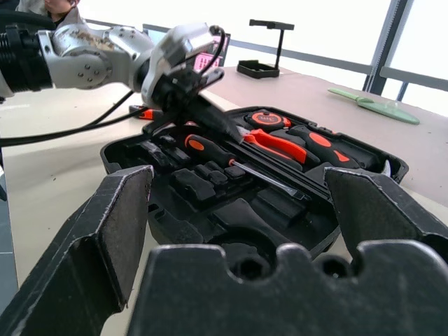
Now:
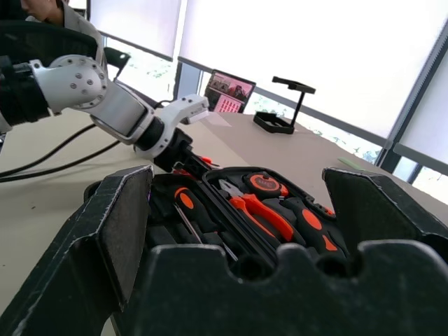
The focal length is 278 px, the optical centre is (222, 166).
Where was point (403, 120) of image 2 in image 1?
[384, 42]
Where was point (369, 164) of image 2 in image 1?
[358, 91]
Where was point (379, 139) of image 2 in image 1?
[363, 67]
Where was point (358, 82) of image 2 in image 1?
[333, 12]
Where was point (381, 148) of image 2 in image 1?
[366, 75]
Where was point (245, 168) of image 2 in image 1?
[244, 109]
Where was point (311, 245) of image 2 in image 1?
[324, 160]
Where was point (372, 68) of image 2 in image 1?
out of view
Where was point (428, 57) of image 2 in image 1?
out of view
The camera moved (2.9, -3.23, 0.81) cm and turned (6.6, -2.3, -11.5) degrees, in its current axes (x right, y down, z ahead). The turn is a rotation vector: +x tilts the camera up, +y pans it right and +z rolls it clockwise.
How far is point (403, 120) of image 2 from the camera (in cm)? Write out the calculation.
Same point in image 1: (384, 42)
Lens distortion: small
Without the rotation = (384, 42) rotated by (-6.6, 2.3, 11.5) degrees = (411, 111)
Parallax in y = 111 - 120 = -9 px, too small to triangulate
Depth by eye ≈ 84.0 cm
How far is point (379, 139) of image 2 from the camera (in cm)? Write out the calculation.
Same point in image 1: (363, 67)
Lens distortion: small
Without the rotation = (363, 67) rotated by (-6.6, 2.3, 11.5) degrees = (387, 130)
Parallax in y = 130 - 139 = -9 px, too small to triangulate
Depth by eye ≈ 88.0 cm
